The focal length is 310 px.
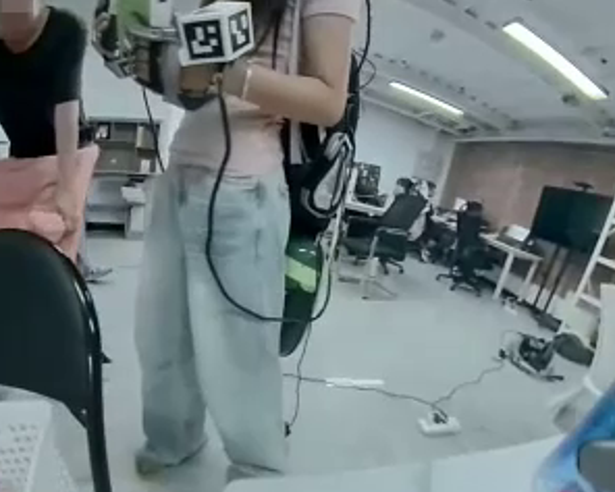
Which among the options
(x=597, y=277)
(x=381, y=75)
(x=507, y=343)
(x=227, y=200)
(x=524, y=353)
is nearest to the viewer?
(x=227, y=200)

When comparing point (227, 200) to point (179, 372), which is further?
point (179, 372)

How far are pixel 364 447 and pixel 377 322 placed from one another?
4.159ft

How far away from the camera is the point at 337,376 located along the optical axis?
145.7cm

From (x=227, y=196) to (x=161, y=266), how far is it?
0.237m

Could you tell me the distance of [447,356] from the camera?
5.993ft

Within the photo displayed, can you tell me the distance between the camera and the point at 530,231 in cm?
358.2

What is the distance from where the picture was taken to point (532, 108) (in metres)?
4.065

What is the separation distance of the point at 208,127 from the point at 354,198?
9.228 feet

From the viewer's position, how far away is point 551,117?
3.968 meters

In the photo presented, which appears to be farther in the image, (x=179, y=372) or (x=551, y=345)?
(x=551, y=345)

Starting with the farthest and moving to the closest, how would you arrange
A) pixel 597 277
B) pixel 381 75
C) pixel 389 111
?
pixel 389 111, pixel 381 75, pixel 597 277

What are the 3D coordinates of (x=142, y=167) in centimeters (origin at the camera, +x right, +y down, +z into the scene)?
(-184.6, -94.3, 369.3)

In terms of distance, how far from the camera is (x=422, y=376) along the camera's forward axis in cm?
153.1

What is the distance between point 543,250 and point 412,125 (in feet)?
11.030

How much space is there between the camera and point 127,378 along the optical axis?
1.269 m

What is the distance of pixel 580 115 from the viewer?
10.050 ft

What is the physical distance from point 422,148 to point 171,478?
20.295 feet

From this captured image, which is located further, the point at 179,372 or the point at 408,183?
the point at 408,183

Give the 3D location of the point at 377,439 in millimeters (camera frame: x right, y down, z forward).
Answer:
(241, 738, 1035)

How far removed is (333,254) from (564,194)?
293.8 centimetres

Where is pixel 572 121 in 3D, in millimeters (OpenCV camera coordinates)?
(3570, -2155, 3675)

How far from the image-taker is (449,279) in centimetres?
418.0
